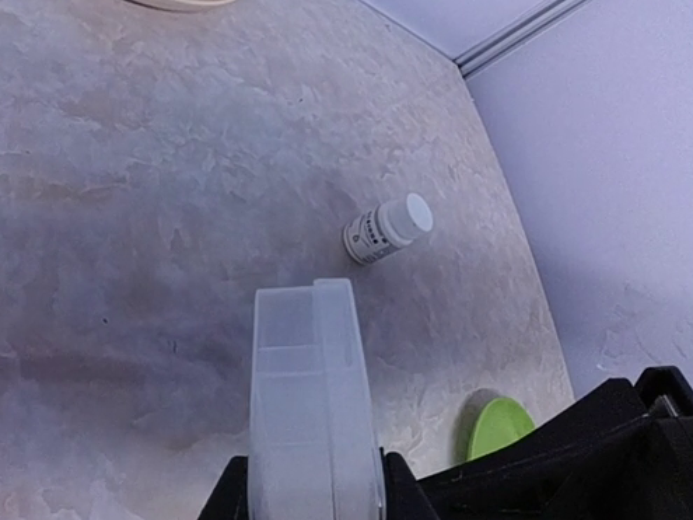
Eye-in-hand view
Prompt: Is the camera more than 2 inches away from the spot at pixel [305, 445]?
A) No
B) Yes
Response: B) Yes

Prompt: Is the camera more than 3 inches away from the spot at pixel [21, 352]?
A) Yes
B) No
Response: A) Yes

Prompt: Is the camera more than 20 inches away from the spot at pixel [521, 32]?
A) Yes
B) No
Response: A) Yes

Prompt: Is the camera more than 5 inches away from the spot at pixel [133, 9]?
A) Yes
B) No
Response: A) Yes

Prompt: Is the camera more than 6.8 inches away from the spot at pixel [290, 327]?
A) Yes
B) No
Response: B) No

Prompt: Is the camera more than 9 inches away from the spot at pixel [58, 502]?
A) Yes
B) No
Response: B) No

